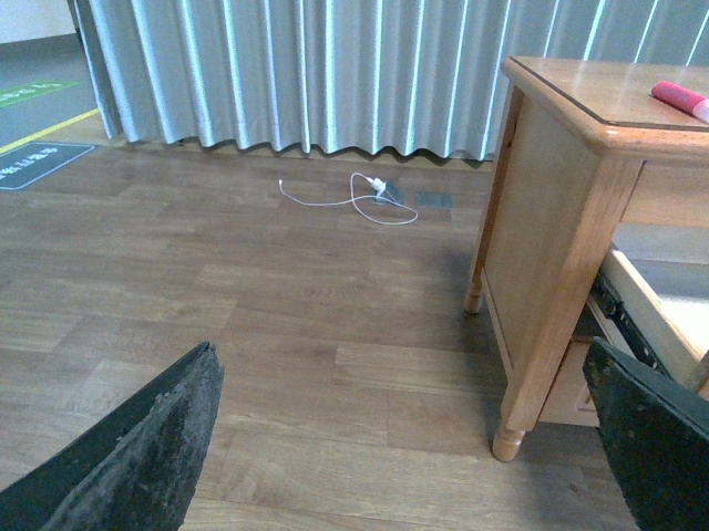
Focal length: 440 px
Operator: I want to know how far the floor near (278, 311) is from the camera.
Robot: It's about 0.975 m away.
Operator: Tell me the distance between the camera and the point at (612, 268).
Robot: 0.445 m, roughly.
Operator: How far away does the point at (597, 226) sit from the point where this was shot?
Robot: 0.429 m from the camera.
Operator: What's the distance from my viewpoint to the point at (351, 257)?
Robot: Roughly 1.170 m.
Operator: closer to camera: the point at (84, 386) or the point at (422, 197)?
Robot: That's the point at (84, 386).
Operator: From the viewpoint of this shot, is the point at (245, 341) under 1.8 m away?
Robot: Yes.
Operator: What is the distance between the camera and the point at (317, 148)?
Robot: Estimated at 1.815 m.
